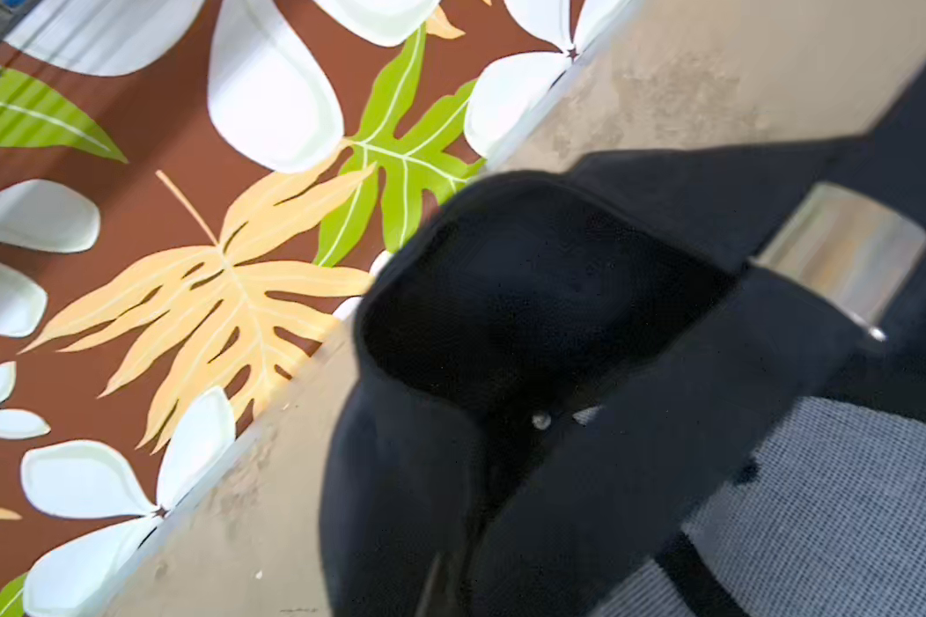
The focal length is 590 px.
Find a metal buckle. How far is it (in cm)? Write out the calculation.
Position in the image: (848, 249)
Edges: (820, 296), (878, 202)
Apparent size = √((878 − 820)² + (296 − 202)²) = 110 px
True size ≈ 1.6 cm
Distance = focal length × true size ÷ apparent size = 590 × 1.6 ÷ 110 = 8.6 cm
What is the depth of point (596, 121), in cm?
43.4
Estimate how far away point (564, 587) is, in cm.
7.7
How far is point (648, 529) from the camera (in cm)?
7.7
